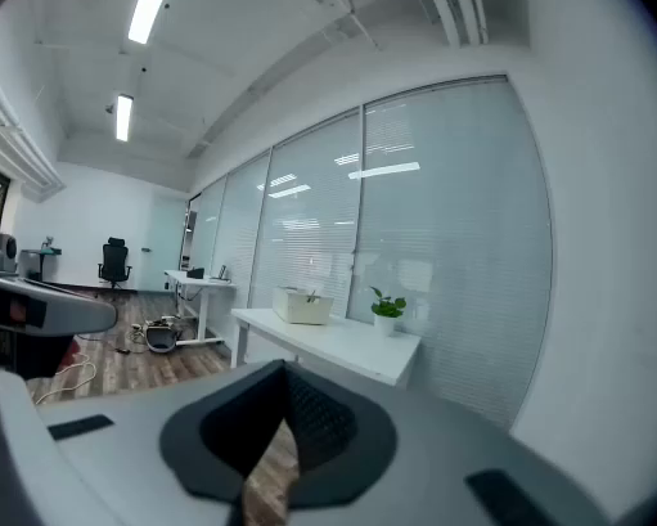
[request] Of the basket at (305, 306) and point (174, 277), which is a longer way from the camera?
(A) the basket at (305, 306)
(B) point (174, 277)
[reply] B
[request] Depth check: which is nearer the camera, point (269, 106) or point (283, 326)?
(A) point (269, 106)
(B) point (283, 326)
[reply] B
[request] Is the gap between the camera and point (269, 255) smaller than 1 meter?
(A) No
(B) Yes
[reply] A
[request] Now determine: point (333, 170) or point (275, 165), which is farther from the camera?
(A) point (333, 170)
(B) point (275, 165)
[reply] B
